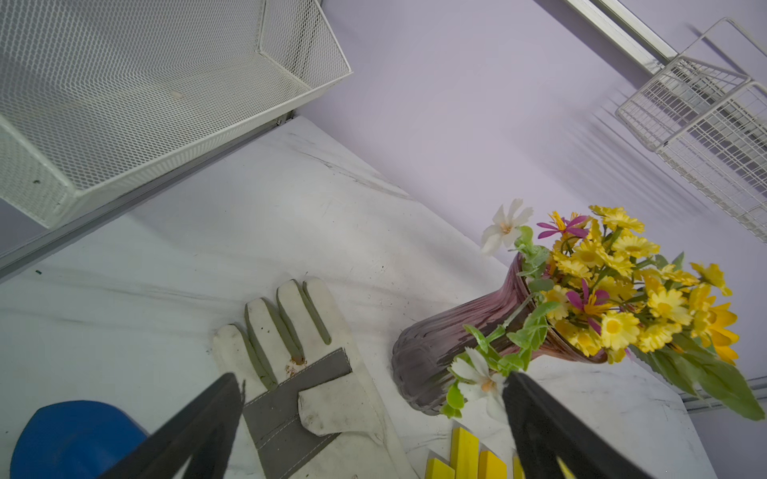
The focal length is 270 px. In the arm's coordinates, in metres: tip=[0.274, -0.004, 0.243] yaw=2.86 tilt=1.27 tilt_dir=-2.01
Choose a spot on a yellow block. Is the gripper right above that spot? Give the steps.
Yellow block: at (464, 451)
Going straight down, the gripper lands at: (260, 463)
Error right in the picture ≈ 0.234 m
Error up in the picture ≈ 0.020 m
Picture right, in the arm's axes = (cos(yaw), sin(yaw)) = (cos(2.86), sin(2.86)) = (-0.961, 0.278)
Picture up, in the arm's axes = (-sin(yaw), cos(yaw)) = (-0.278, -0.961)
Move = error right · picture right + error up · picture up = 0.234 · (-0.961, 0.278) + 0.020 · (-0.278, -0.961) = (-0.230, 0.046) m
New position = tip + move = (0.274, -0.004) + (-0.230, 0.046) = (0.044, 0.042) m
Distance to move = √((-0.230)² + 0.046²) = 0.235 m
Lined up (within 0.02 m)? 0.235 ≥ 0.02, so no
